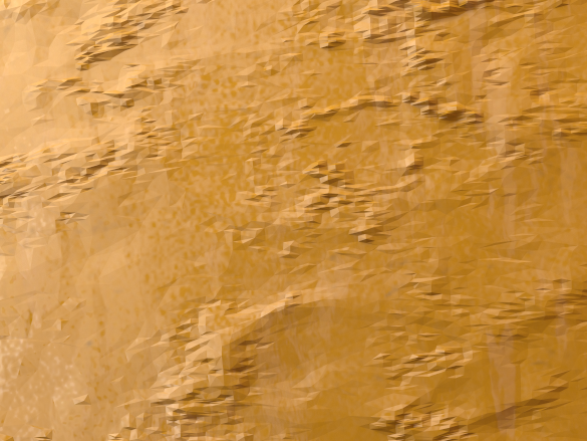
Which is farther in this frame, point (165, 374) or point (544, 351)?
point (165, 374)

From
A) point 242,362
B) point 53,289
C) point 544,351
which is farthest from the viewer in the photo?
point 53,289

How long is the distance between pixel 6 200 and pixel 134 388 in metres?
0.27

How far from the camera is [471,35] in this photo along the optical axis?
3.23 ft

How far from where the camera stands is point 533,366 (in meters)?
0.92

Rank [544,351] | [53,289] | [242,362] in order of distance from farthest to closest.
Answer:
[53,289] > [242,362] > [544,351]

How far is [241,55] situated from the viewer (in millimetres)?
1045

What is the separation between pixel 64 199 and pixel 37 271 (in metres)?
0.09

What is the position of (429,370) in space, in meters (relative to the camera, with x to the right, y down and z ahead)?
(0.15, 0.17, 0.94)

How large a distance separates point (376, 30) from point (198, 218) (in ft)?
0.97

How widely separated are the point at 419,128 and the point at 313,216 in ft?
0.51

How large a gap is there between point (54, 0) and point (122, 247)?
308 mm

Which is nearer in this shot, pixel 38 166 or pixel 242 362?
pixel 242 362

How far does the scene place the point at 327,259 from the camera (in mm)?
988

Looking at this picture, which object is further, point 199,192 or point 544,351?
point 199,192

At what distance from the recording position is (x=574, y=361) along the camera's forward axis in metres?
0.91

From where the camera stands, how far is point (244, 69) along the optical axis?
1.04 meters

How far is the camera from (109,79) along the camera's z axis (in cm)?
108

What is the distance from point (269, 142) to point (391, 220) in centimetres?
17

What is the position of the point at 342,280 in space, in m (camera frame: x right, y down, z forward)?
(0.06, 0.07, 0.98)

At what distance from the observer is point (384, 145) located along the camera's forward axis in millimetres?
994

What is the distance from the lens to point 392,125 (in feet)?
3.26

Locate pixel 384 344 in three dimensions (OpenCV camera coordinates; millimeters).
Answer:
(104, 139, 957)
